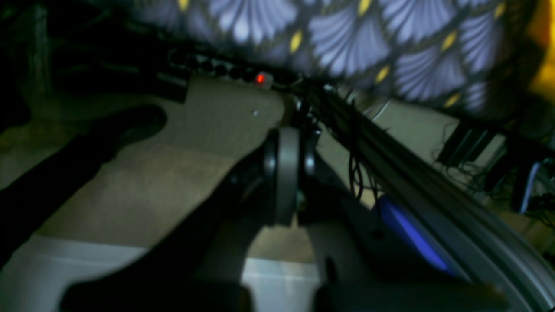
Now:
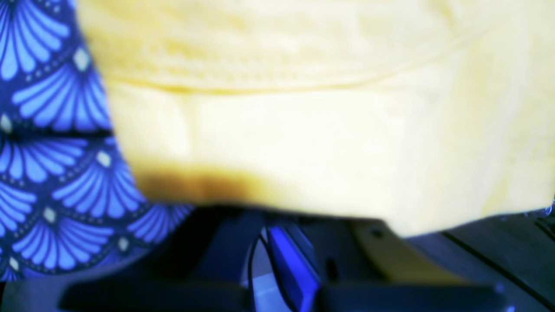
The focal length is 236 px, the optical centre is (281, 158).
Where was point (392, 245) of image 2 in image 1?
on the gripper
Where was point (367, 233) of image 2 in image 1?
on the gripper
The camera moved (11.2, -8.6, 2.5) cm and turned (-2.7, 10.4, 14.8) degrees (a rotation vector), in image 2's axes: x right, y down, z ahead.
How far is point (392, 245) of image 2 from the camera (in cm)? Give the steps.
In image 1: it moves with the camera, so can't triangulate
Depth ~ 6.3 cm
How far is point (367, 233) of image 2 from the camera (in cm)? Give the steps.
In image 1: it moves with the camera, so can't triangulate
Depth ~ 6.7 cm
